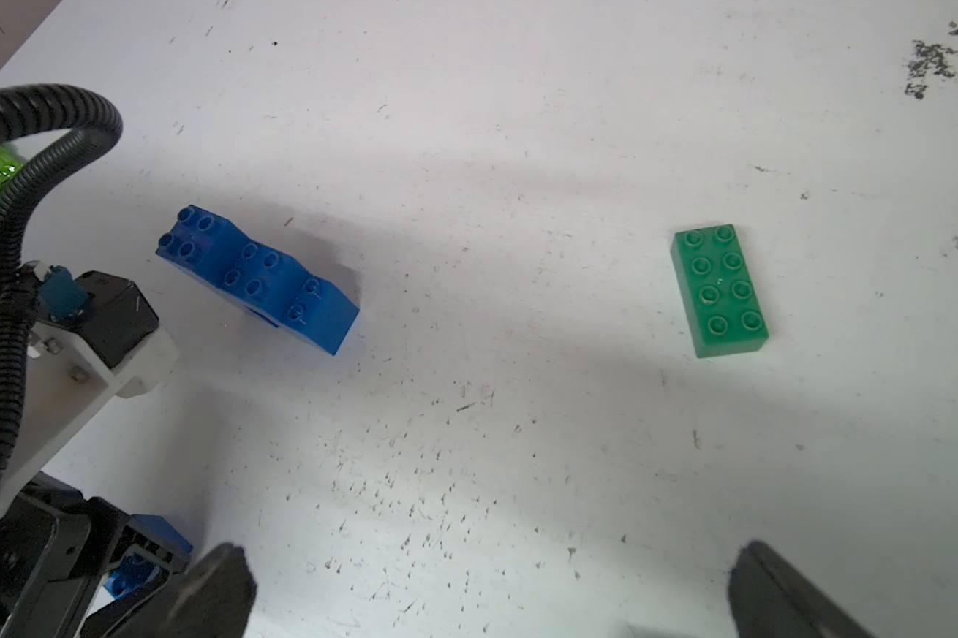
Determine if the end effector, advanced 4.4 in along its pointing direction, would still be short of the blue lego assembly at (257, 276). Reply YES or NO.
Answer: YES
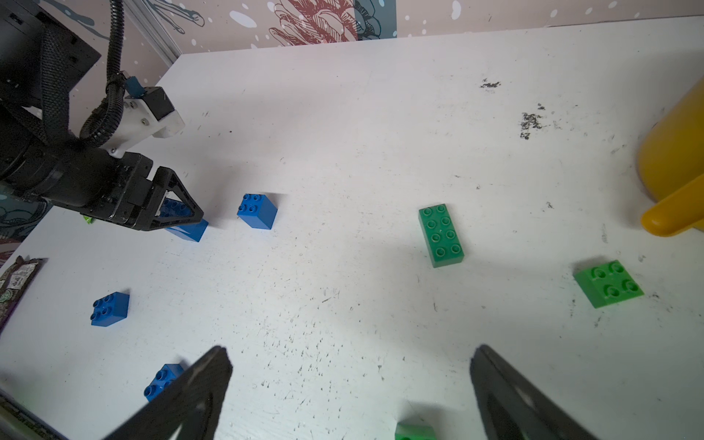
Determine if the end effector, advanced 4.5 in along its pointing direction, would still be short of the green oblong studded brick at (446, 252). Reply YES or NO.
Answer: YES
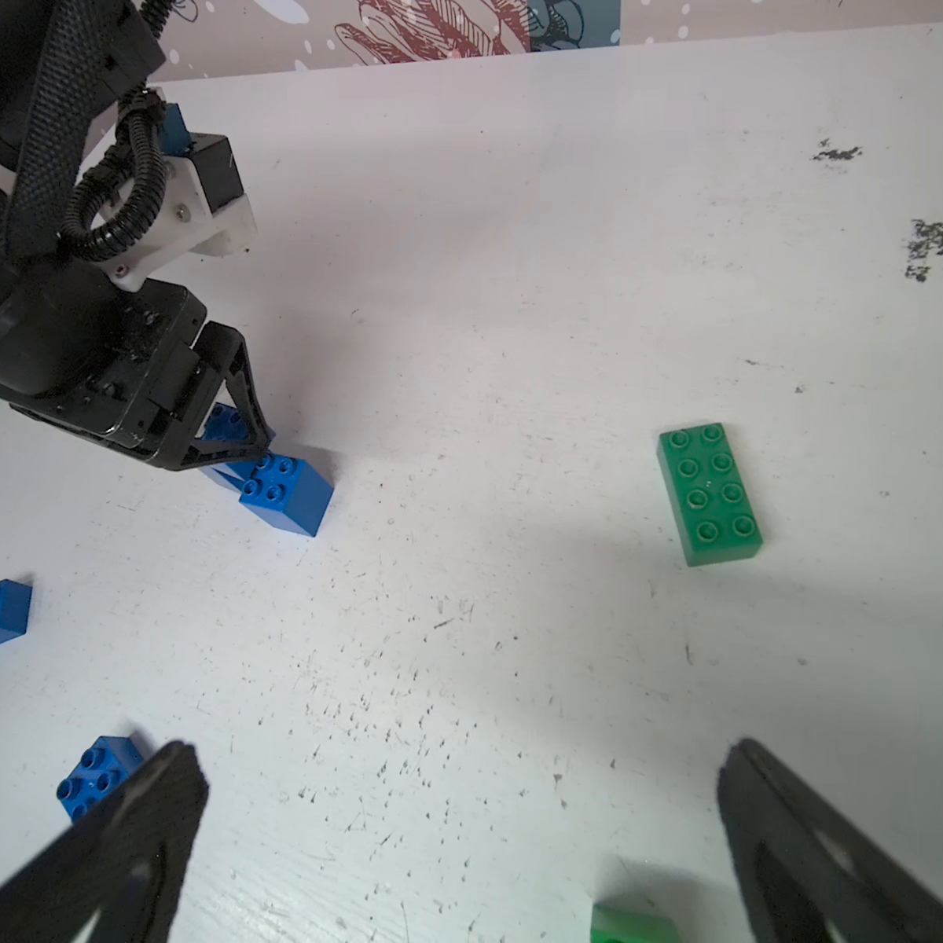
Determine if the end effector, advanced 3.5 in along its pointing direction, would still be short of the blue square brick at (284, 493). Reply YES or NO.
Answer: YES
